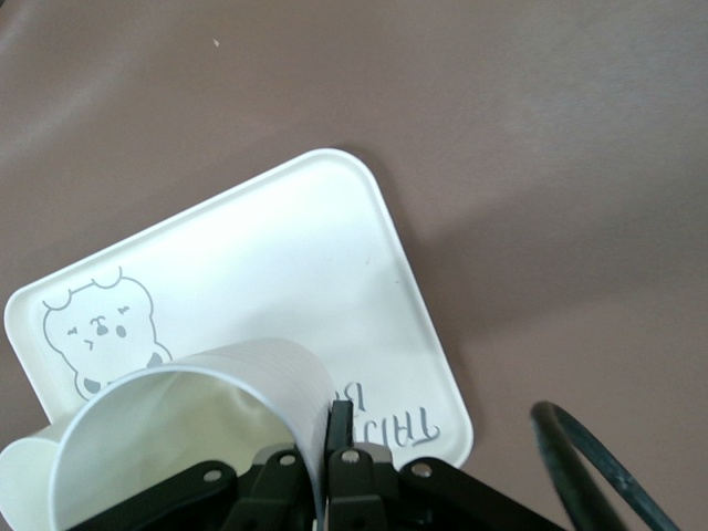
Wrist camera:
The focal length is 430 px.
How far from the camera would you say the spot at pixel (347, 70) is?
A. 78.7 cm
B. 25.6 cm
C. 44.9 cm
B.
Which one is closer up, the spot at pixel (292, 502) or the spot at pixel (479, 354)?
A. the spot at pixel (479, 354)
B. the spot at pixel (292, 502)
B.
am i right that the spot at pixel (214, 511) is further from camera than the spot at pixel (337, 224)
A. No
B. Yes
A.
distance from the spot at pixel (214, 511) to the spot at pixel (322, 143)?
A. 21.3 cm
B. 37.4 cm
A.
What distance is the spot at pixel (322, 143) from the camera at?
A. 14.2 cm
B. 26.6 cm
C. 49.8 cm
B.
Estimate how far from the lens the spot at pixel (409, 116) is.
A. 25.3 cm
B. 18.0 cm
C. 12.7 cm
A.
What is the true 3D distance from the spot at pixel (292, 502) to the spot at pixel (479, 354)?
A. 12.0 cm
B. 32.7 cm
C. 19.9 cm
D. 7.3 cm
C.
